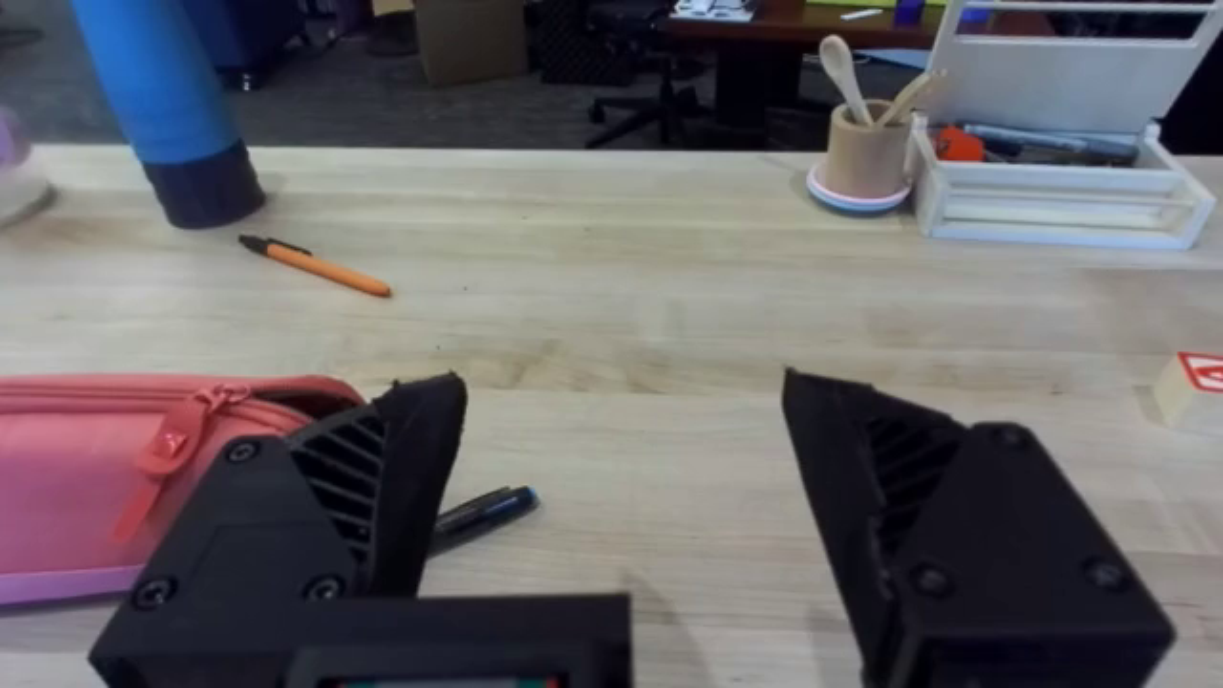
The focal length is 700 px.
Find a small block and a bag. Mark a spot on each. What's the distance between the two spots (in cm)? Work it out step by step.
Small block: pixel (1187, 390), depth ≈ 35.8 cm
Bag: pixel (111, 438), depth ≈ 27.5 cm
Difference across the image ≈ 49.2 cm
Depth difference = 35.8 − 27.5 = 8.3 cm
Total distance = √(difference across the image² + depth difference²) = √(49.2² + 8.3²) = 49.9 cm
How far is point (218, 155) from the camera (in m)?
0.528
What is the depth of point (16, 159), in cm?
55.7
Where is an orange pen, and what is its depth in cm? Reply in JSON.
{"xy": [281, 251], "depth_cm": 50.6}
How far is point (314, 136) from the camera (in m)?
2.876
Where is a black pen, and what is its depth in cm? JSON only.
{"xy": [499, 507], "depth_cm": 33.1}
